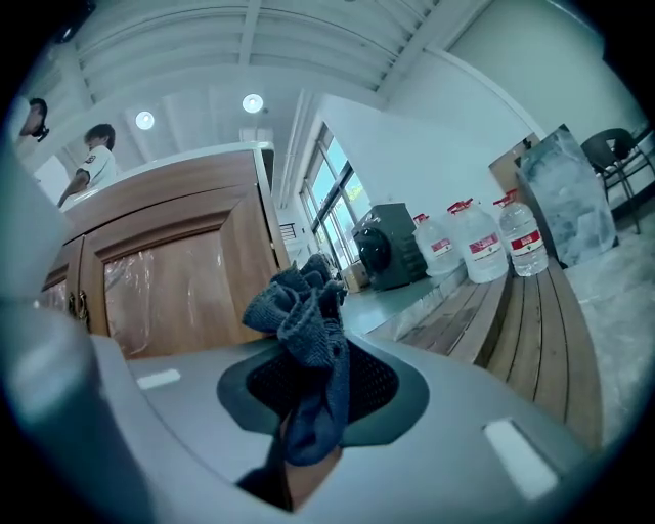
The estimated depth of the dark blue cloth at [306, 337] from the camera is 76 mm.
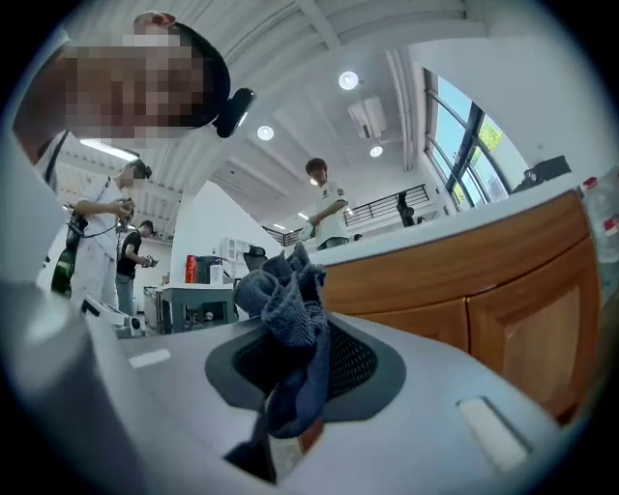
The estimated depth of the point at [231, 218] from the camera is 4275 mm.
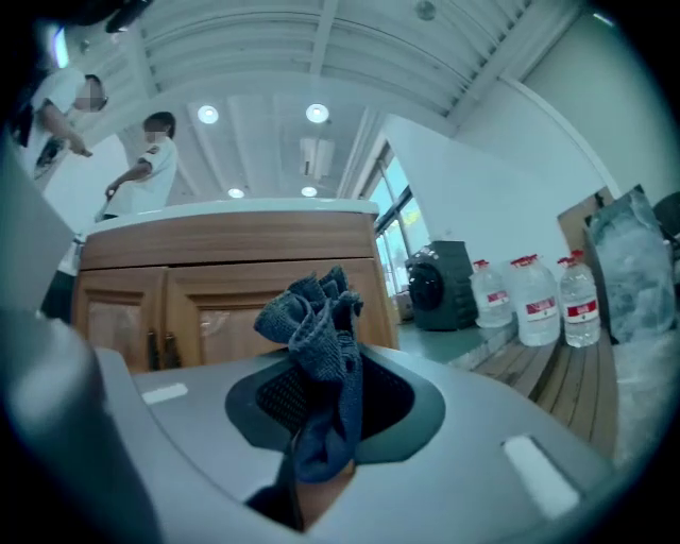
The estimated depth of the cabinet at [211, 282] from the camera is 160 mm.
